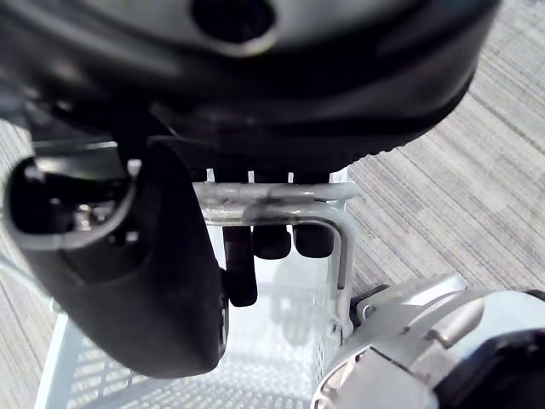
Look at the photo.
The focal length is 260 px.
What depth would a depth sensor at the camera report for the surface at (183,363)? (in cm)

Approximately 9.0 centimetres.

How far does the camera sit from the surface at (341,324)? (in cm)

Approximately 15.8 centimetres.

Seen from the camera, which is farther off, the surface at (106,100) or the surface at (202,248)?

The surface at (202,248).

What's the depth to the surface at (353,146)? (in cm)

Approximately 6.6 centimetres.

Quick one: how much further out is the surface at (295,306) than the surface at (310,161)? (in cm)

Approximately 35.7 centimetres.

